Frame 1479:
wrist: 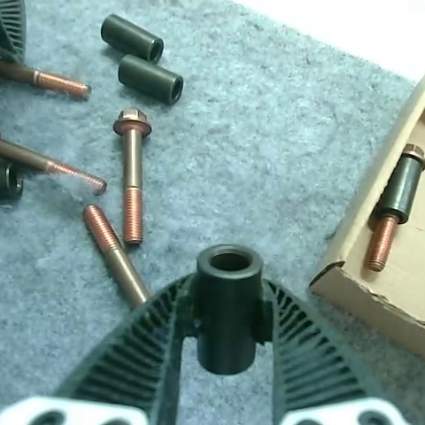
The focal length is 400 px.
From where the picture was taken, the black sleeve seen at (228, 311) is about 111 mm away.
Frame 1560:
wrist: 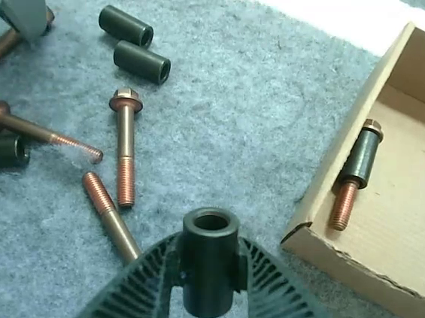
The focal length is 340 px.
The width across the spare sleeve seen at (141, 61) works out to 18 mm.
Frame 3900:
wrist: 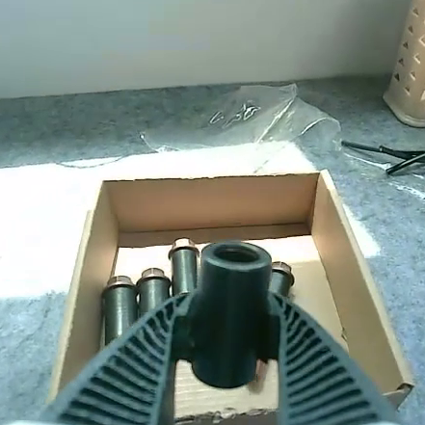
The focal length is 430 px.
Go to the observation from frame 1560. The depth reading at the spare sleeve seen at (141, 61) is 223 mm.
